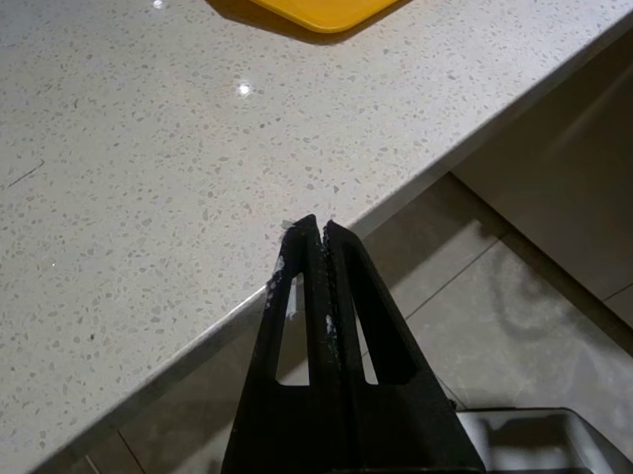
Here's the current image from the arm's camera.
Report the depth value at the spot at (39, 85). roughly 12.4 in
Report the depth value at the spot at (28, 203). roughly 10.8 in
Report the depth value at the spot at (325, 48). roughly 13.4 in
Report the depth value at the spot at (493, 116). roughly 12.7 in
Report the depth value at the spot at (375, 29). roughly 13.9 in
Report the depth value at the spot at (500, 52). roughly 13.7 in
